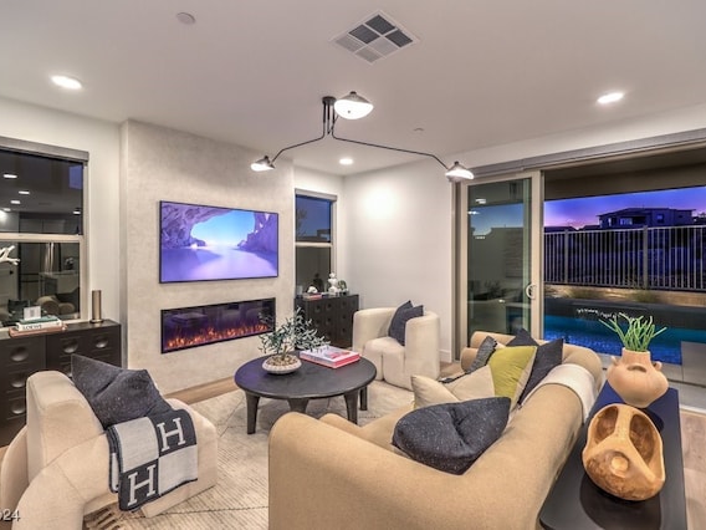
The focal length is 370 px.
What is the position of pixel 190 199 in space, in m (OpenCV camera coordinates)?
(-1.74, -0.70, 3.95)

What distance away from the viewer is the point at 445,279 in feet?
15.9

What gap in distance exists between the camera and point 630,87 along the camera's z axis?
2.87 m

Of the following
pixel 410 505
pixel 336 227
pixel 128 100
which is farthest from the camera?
pixel 336 227

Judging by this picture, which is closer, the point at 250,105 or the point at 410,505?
the point at 410,505

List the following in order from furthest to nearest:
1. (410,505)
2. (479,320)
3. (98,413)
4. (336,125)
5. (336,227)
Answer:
1. (336,227)
2. (479,320)
3. (336,125)
4. (98,413)
5. (410,505)

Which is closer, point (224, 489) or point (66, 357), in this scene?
point (224, 489)

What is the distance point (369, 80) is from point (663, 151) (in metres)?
2.76

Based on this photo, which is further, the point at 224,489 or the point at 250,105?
the point at 250,105

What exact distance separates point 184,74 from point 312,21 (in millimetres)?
1131

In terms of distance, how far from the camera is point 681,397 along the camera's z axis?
12.3ft

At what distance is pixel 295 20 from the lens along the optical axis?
6.69 feet

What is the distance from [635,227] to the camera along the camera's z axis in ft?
19.9

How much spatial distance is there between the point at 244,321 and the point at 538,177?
3.79 metres

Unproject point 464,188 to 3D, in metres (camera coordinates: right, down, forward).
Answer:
(1.42, -0.98, 4.78)

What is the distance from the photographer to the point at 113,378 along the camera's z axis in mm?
2015

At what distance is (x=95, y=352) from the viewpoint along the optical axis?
125 inches

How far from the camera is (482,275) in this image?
4669 millimetres

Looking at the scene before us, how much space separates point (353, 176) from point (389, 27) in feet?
12.5

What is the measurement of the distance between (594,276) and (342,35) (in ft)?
21.0

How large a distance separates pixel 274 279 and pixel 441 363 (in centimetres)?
242

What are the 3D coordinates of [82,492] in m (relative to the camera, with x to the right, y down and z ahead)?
(-1.26, 1.06, 1.71)

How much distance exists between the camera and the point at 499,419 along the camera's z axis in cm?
139
